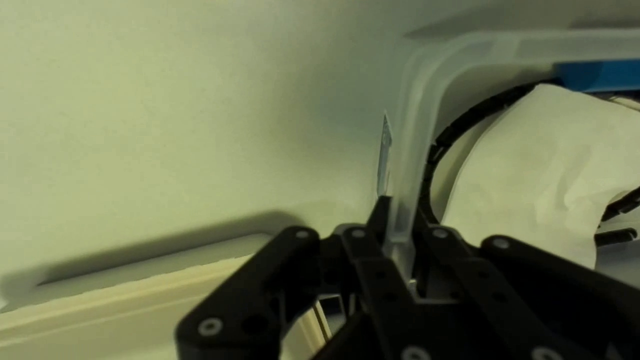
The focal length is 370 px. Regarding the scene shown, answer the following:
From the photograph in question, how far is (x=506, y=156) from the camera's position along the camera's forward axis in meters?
0.23

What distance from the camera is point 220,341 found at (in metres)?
0.08

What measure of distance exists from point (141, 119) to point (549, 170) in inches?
9.85

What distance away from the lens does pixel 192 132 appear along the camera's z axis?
8.46 inches

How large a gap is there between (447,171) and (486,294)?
0.529ft

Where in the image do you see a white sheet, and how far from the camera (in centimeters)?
[530,185], 24.2 centimeters

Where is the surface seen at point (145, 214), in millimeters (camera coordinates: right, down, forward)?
(-119, 22, 247)

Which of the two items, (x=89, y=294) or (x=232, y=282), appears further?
(x=89, y=294)

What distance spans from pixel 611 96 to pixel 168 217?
0.29 m

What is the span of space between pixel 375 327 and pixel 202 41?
16.8 cm

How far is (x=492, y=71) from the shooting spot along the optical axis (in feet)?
0.69

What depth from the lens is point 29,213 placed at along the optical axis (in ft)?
0.77

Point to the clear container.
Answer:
(414, 130)

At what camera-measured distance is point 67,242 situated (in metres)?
0.25

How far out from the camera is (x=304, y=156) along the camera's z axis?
0.795 feet

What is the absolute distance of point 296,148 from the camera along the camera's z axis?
23.8 centimetres

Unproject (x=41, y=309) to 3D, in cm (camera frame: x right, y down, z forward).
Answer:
(-17.4, 7.9, 22.7)

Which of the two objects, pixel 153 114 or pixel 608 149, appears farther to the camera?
pixel 608 149

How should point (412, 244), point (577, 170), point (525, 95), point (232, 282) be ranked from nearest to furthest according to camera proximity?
point (232, 282), point (412, 244), point (525, 95), point (577, 170)
